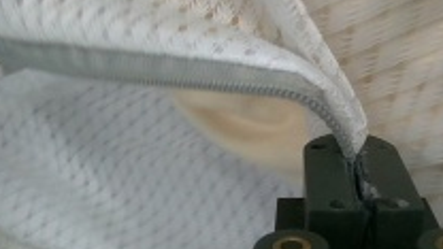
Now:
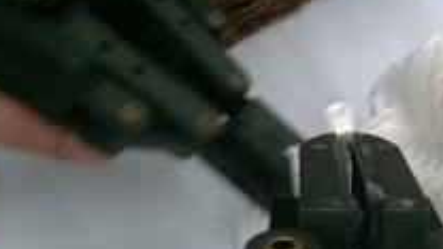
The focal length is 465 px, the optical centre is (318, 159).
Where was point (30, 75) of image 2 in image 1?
out of view
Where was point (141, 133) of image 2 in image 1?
out of view
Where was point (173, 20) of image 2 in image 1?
out of view
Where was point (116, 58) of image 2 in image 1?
out of view
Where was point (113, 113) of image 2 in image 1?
out of view
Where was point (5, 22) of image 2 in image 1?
out of view
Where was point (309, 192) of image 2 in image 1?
on the gripper
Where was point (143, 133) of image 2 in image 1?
out of view
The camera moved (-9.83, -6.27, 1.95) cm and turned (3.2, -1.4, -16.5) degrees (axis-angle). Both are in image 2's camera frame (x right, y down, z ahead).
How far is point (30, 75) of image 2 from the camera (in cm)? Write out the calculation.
Match in image 1: out of view, so can't triangulate
Depth ≈ 11.5 cm
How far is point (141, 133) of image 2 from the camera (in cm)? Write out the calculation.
Match in image 1: out of view, so can't triangulate
Depth ≈ 13.0 cm
